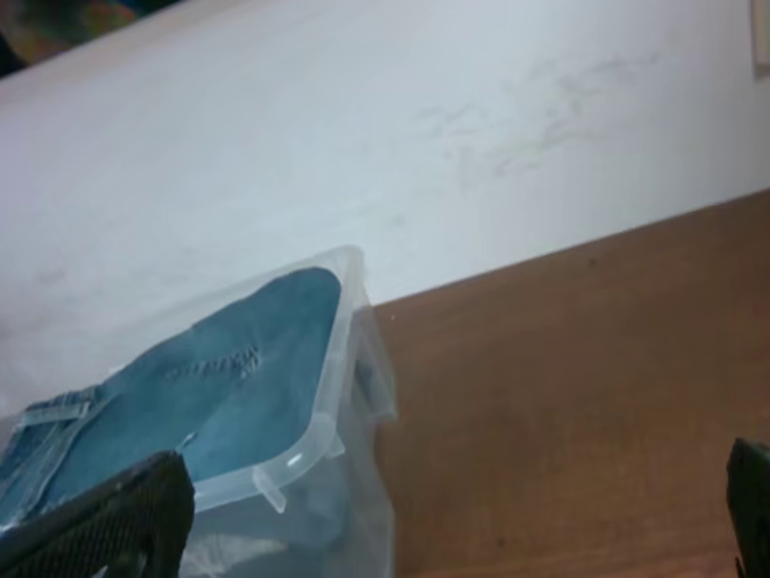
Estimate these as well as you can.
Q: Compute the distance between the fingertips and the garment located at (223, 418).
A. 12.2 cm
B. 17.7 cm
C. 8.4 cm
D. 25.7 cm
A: D
